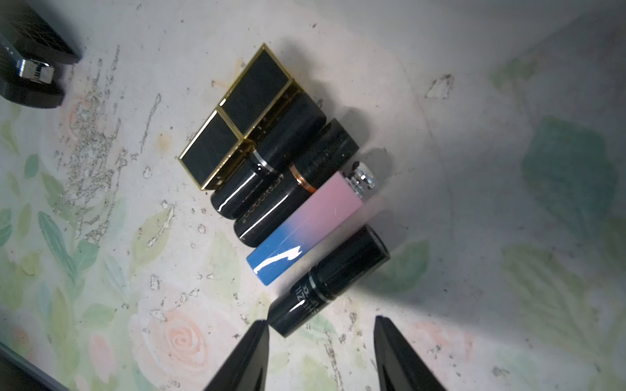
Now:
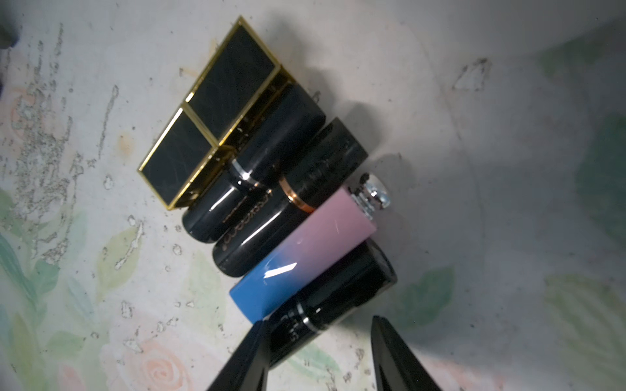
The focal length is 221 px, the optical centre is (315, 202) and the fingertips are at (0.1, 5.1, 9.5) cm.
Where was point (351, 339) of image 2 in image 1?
[345, 304]
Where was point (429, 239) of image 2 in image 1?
[409, 217]
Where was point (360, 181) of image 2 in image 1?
[352, 167]
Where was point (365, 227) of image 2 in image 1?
[356, 203]
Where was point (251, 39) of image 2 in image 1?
[271, 59]
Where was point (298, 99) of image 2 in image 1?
[305, 104]
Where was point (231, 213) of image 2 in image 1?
[249, 194]
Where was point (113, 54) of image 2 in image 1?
[159, 69]
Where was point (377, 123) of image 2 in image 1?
[366, 124]
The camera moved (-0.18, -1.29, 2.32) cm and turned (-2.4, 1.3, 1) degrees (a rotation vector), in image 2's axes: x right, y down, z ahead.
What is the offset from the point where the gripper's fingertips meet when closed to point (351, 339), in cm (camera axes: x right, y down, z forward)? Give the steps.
In image 1: (345, 304)
Lens distortion: small
Corrected for the turn = (345, 304) rotated by (2.4, -1.3, -1) degrees = (341, 292)
Parallax in y = 292 - 339 = -47 px
Pixels from centre = 292 - 202 = 90 px
Depth = (focal length * move down - pixels from centre * move ahead) / parallax = (221 * (-1.29) - 90 * 2.32) / (-47) = (-285.09 - 208.8) / (-47) = -493.89 / (-47) = 10.5 cm
Right of the camera: about 1.7 cm
Down from the camera: about 6.1 cm
Offset = (right, down, depth) - fingertips = (1.7, 6.1, 10.5) - (0.1, 5.1, 9.5) = (1.6, 1.0, 1.0) cm
Is that point where the fingertips would close? maybe
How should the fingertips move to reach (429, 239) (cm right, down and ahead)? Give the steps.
In image 1: (409, 217)
Lens distortion: small
Corrected for the turn = (409, 217) rotated by (2.4, -1.3, -1) degrees = (403, 206)
Parallax in y = 206 - 239 = -33 px
Pixels from centre = 206 - 202 = 4 px
Depth = (focal length * move down - pixels from centre * move ahead) / parallax = (221 * (-1.29) - 4 * 2.32) / (-33) = (-285.09 - 9.28) / (-33) = -294.37 / (-33) = 8.9 cm
Right of the camera = (x - centre x) * depth / focal length = (429 - 315) * 8.9 / 221 = 4.6 cm
Down from the camera = (y - centre y) * depth / focal length = (239 - 202) * 8.9 / 221 = 1.5 cm
Offset = (right, down, depth) - fingertips = (4.6, 1.5, 8.9) - (0.1, 5.1, 9.5) = (4.5, -3.6, -0.6) cm
Is that point where the fingertips would close? no
